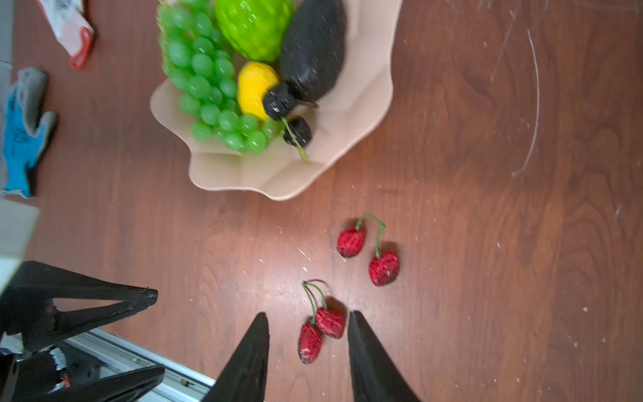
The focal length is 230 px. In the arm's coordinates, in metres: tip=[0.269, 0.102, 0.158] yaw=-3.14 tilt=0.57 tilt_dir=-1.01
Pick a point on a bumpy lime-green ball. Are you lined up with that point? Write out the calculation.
Bumpy lime-green ball: pixel (254, 24)
Spot straight below the gripper: (350, 252)
Error right in the picture: about -0.078 m
Error up in the picture: about 0.194 m
Picture right, in the arm's axes = (cos(yaw), sin(yaw)) = (cos(-3.14), sin(-3.14)) = (-1.000, -0.002)
Picture up, in the arm's axes = (-sin(yaw), cos(yaw)) = (0.002, -1.000)
Move = error right * picture right + error up * picture up = -0.078 * (-1.000, -0.002) + 0.194 * (0.002, -1.000) = (0.078, -0.194) m
Target = tip + move = (0.269, 0.102) + (0.078, -0.194) = (0.347, -0.092) m
Length of the move = sqrt(0.078^2 + (-0.194)^2) = 0.209 m
Lined up (within 0.02 m)? 0.209 >= 0.02, so no
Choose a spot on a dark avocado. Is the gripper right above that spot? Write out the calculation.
Dark avocado: pixel (313, 52)
Spot straight below the gripper: (350, 252)
Error right in the picture: about -0.025 m
Error up in the picture: about 0.165 m
Picture right, in the arm's axes = (cos(yaw), sin(yaw)) = (cos(-3.14), sin(-3.14)) = (-1.000, -0.002)
Picture up, in the arm's axes = (-sin(yaw), cos(yaw)) = (0.002, -1.000)
Move = error right * picture right + error up * picture up = -0.025 * (-1.000, -0.002) + 0.165 * (0.002, -1.000) = (0.025, -0.165) m
Target = tip + move = (0.269, 0.102) + (0.025, -0.165) = (0.294, -0.063) m
Length of the move = sqrt(0.025^2 + (-0.165)^2) = 0.167 m
Lined up (within 0.02 m)? 0.167 >= 0.02, so no
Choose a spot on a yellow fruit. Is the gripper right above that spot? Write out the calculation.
Yellow fruit: pixel (255, 87)
Spot straight below the gripper: (350, 252)
Error right in the picture: about -0.086 m
Error up in the picture: about 0.149 m
Picture right, in the arm's axes = (cos(yaw), sin(yaw)) = (cos(-3.14), sin(-3.14)) = (-1.000, -0.002)
Picture up, in the arm's axes = (-sin(yaw), cos(yaw)) = (0.002, -1.000)
Move = error right * picture right + error up * picture up = -0.086 * (-1.000, -0.002) + 0.149 * (0.002, -1.000) = (0.086, -0.149) m
Target = tip + move = (0.269, 0.102) + (0.086, -0.149) = (0.355, -0.047) m
Length of the move = sqrt(0.086^2 + (-0.149)^2) = 0.172 m
Lined up (within 0.02 m)? 0.172 >= 0.02, so no
